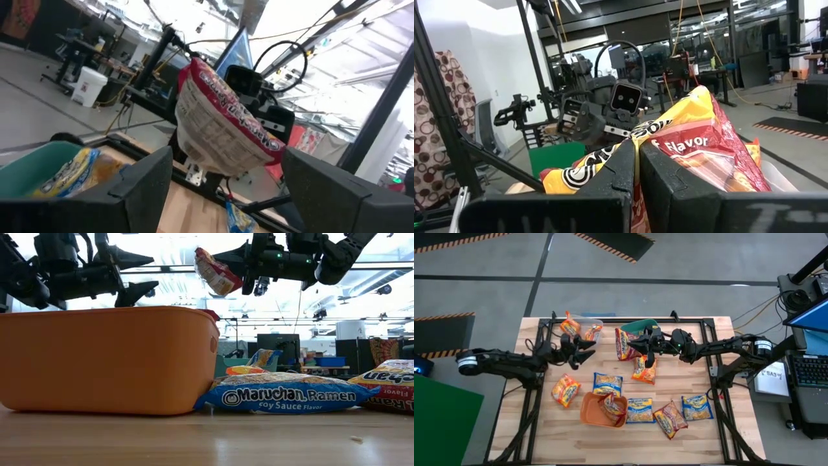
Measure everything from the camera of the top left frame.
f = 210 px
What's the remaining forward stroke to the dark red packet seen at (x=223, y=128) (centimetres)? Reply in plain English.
Depth-wise, along the approach, the dark red packet seen at (x=223, y=128) lies in front of the fingers by 9.1 cm.
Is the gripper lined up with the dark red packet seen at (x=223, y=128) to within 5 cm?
Yes
